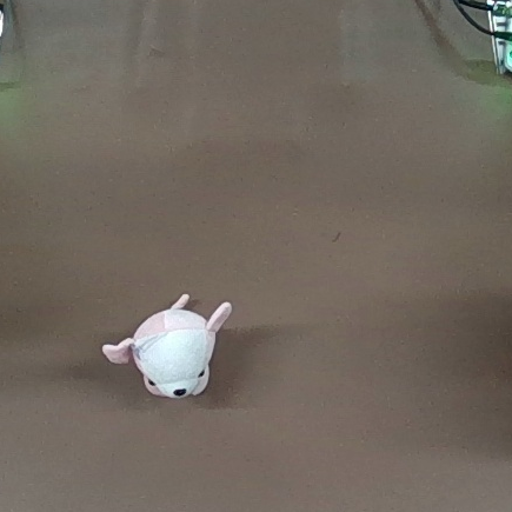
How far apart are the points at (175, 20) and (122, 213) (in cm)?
37.5
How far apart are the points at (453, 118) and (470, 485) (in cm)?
60.0
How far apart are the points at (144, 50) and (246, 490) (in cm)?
76.3
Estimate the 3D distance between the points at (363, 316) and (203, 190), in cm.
32.4
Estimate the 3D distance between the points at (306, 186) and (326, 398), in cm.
34.9
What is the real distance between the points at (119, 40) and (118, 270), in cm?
43.7
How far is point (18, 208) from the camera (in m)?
1.221
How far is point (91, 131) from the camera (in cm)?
127.1
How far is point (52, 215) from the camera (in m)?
1.220
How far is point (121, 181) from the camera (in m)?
1.238
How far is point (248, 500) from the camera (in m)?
1.057
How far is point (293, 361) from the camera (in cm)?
112.4
